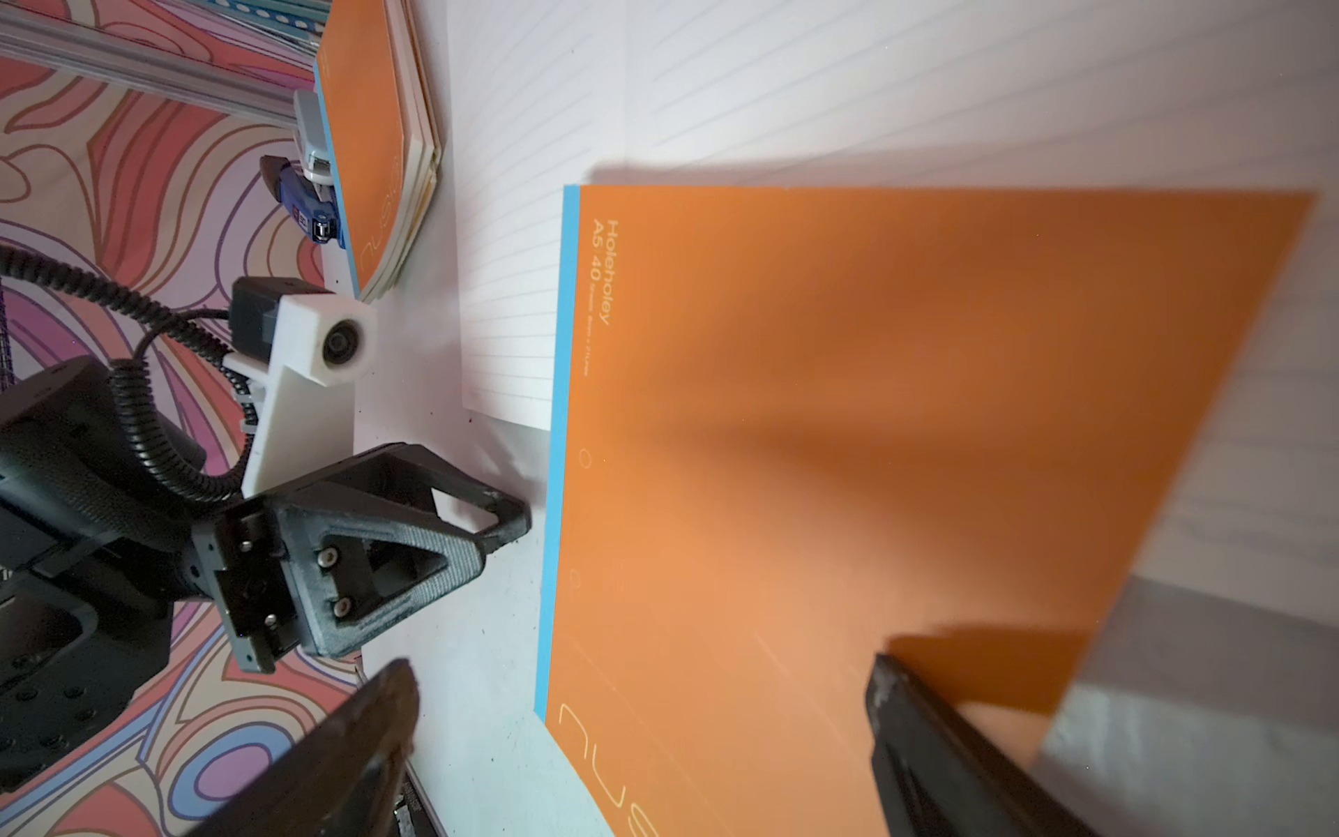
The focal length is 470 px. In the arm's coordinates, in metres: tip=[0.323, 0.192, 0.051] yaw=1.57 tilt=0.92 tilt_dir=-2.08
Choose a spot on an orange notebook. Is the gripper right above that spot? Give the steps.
Orange notebook: at (886, 393)
Where the gripper would land: (765, 623)
Gap right in the image ≈ 0.029 m
Gap up in the image ≈ 0.055 m
Image right, in the arm's axes = (cos(yaw), sin(yaw)) = (cos(1.57), sin(1.57)) = (0.001, 1.000)
Image up, in the arm's axes = (-sin(yaw), cos(yaw)) = (-1.000, 0.001)
Move = gap right × image right + gap up × image up = 0.029 × (0.001, 1.000) + 0.055 × (-1.000, 0.001) = (-0.055, 0.029) m
Target = tip + move = (0.323, 0.192) + (-0.055, 0.029) = (0.268, 0.221) m
Distance to move = √((-0.055)² + 0.029²) = 0.062 m
Lined up (within 0.02 m)? 0.062 ≥ 0.02, so no
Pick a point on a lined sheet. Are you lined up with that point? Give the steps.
Lined sheet: at (602, 91)
Where the gripper would land: (765, 623)
Gap right in the image ≈ -0.061 m
Gap up in the image ≈ 0.145 m
Image right, in the arm's axes = (cos(yaw), sin(yaw)) = (cos(1.57), sin(1.57)) = (0.001, 1.000)
Image up, in the arm's axes = (-sin(yaw), cos(yaw)) = (-1.000, 0.001)
Move = gap right × image right + gap up × image up = -0.061 × (0.001, 1.000) + 0.145 × (-1.000, 0.001) = (-0.145, -0.061) m
Target = tip + move = (0.323, 0.192) + (-0.145, -0.061) = (0.178, 0.131) m
Distance to move = √((-0.145)² + (-0.061)²) = 0.157 m
Lined up (within 0.02 m)? 0.157 ≥ 0.02, so no
